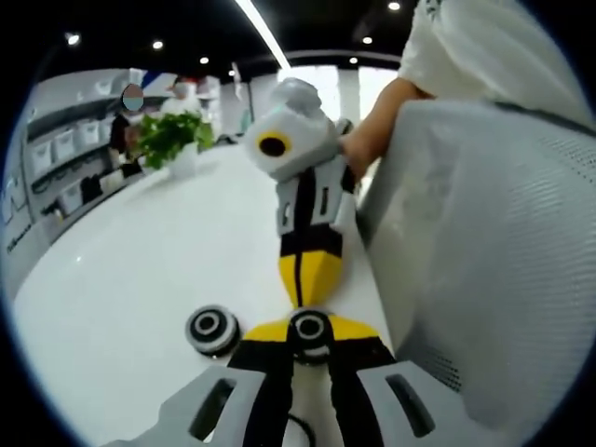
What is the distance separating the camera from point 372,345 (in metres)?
0.072

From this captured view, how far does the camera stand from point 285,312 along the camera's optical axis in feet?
0.503

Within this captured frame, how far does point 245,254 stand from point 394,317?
173 mm

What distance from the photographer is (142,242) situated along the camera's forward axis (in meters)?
0.261

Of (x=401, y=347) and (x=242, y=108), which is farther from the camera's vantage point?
(x=242, y=108)

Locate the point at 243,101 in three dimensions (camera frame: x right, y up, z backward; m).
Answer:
(-1.492, 3.070, -3.931)

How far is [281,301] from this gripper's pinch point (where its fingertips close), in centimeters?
5.4

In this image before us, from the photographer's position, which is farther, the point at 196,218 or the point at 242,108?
the point at 242,108

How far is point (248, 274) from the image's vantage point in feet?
0.640

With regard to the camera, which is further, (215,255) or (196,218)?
(196,218)

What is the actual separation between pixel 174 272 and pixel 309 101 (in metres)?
0.233

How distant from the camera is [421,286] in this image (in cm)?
14.9

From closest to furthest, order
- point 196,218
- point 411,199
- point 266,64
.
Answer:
1. point 411,199
2. point 196,218
3. point 266,64

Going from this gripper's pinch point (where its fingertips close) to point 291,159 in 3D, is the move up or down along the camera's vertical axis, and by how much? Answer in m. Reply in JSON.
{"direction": "up", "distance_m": 0.119}

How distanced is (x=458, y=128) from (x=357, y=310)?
20.5cm

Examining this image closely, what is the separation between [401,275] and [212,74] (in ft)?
16.824

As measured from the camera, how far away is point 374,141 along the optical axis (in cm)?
22.7

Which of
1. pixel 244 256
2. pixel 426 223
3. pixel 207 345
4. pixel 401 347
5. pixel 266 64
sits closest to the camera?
pixel 207 345

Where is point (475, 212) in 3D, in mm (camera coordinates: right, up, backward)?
(138, 13, -117)

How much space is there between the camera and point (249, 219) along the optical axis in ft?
0.989

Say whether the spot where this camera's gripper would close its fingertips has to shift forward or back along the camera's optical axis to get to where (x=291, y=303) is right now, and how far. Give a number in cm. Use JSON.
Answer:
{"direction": "forward", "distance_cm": 3.4}

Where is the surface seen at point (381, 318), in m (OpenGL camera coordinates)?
(0.061, -0.072, -0.140)

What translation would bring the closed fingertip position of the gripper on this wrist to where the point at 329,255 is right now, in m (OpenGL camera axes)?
(0.014, 0.039, -0.029)

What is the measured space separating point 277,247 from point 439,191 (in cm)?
18.8

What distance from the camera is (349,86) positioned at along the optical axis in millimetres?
3980

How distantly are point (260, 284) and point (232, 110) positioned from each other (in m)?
5.154

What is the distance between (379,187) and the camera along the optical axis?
260 mm
